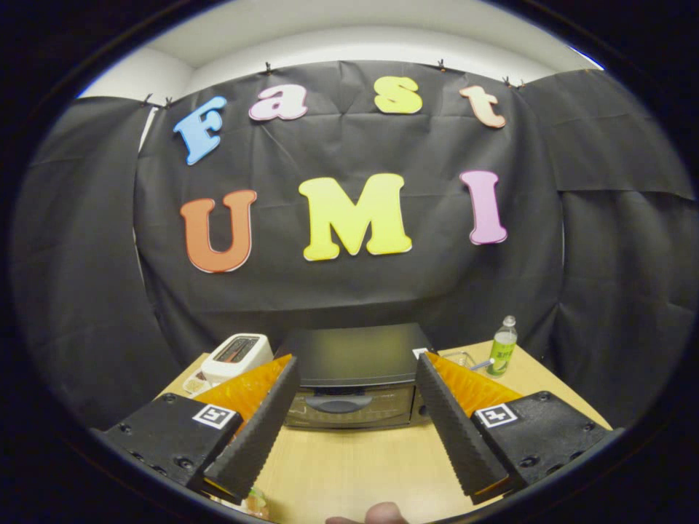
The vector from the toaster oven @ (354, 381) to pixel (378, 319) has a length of 44.7 cm.
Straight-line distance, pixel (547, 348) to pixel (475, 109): 138.8 cm.
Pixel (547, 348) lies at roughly 80.4 cm from the camera.
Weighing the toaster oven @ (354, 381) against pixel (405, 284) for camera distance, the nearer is the toaster oven @ (354, 381).
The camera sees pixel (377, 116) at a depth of 78.2 cm.
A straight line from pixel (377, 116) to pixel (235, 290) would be 92.4 cm long.
